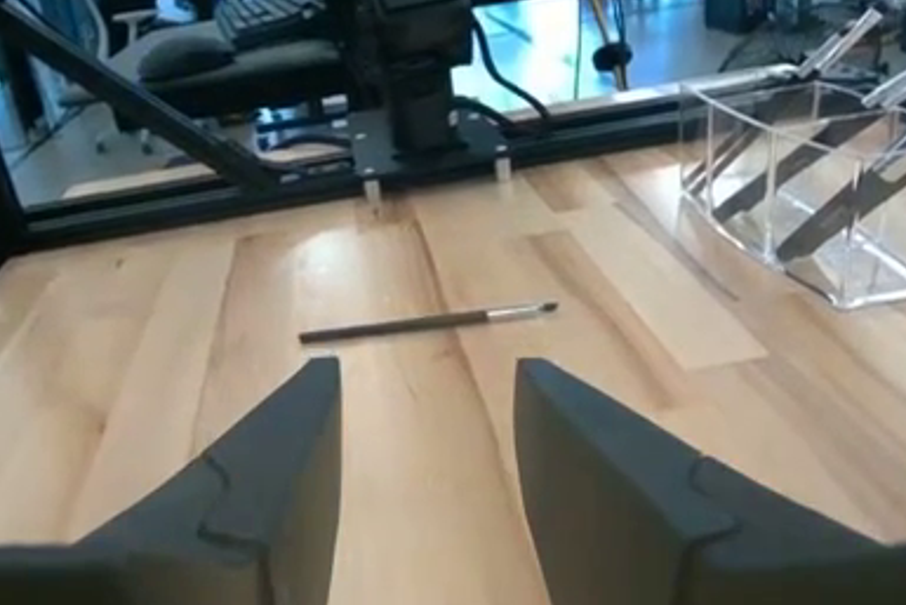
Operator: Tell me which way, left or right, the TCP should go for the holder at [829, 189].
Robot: right
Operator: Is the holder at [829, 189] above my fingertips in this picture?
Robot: yes
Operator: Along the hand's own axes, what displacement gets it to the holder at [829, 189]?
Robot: 23.2 cm right, then 4.8 cm down, then 28.7 cm forward
